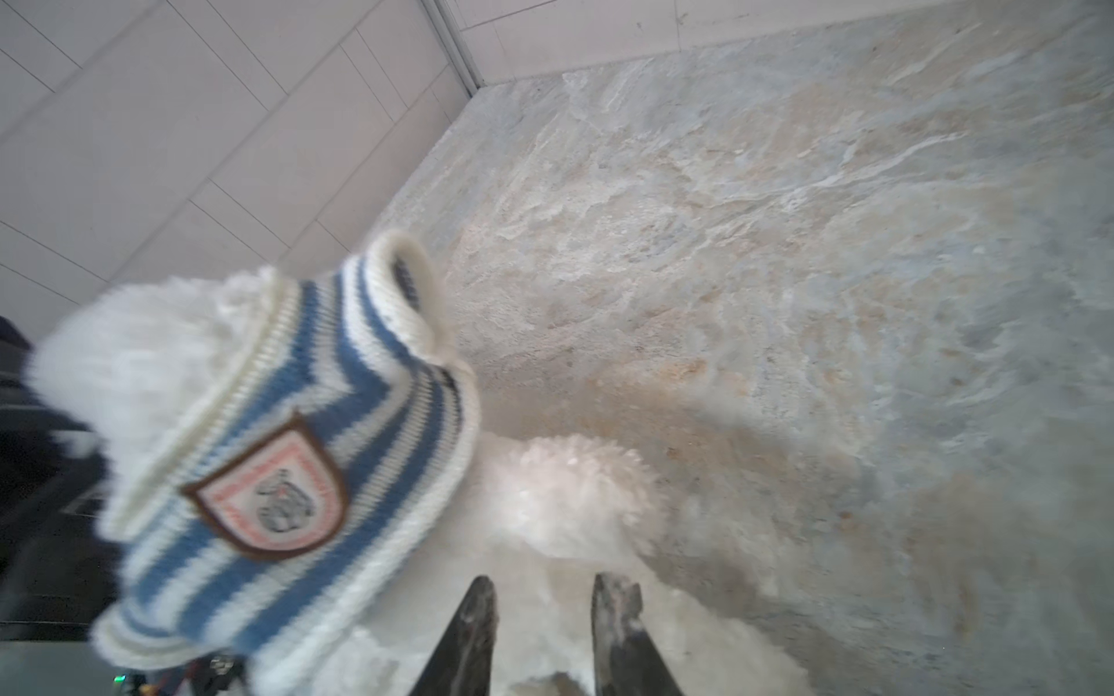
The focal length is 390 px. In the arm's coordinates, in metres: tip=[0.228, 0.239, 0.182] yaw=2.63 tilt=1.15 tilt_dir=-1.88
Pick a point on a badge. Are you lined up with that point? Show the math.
Badge: at (271, 500)
Going straight down, the gripper lands at: (658, 645)
Gap right in the image ~ -0.071 m
Gap up in the image ~ 0.026 m
Image right, in the arm's axes = (cos(yaw), sin(yaw)) = (cos(2.63), sin(2.63)) = (-0.872, 0.490)
Image up, in the arm's axes = (-sin(yaw), cos(yaw)) = (-0.490, -0.872)
Move = gap right * image right + gap up * image up = -0.071 * (-0.872, 0.490) + 0.026 * (-0.490, -0.872) = (0.049, -0.057) m
New position = tip + move = (0.228, 0.239) + (0.049, -0.057) = (0.277, 0.182) m
Length of the move = sqrt(0.049**2 + (-0.057)**2) = 0.075 m
Lined up (within 0.02 m)? 0.075 >= 0.02, so no
